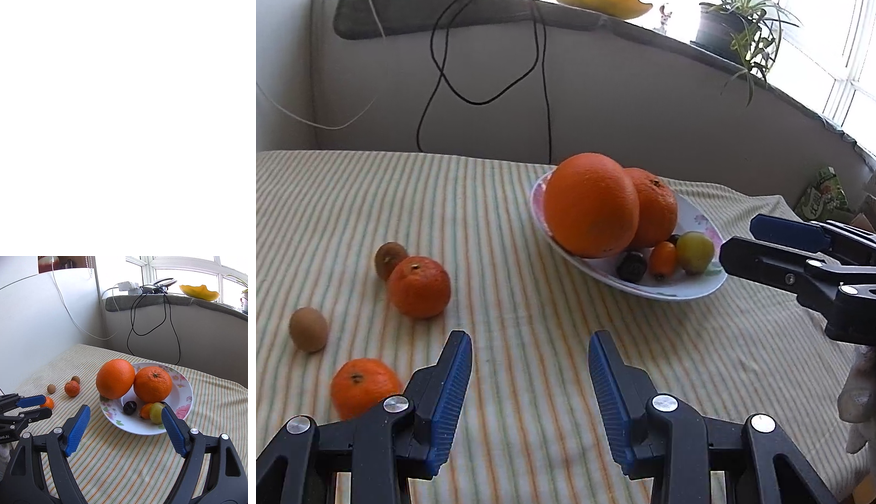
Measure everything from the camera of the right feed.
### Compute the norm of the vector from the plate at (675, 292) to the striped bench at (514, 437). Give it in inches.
Around 5.8 in.

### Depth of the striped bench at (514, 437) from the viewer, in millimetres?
It's roughly 150 mm from the lens.

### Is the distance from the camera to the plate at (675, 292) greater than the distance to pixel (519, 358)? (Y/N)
Y

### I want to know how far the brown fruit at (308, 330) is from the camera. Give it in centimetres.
The brown fruit at (308, 330) sits about 14.4 cm away.

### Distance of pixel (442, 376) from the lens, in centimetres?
Depth: 8.7 cm.

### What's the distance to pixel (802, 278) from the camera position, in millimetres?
Depth: 123 mm.

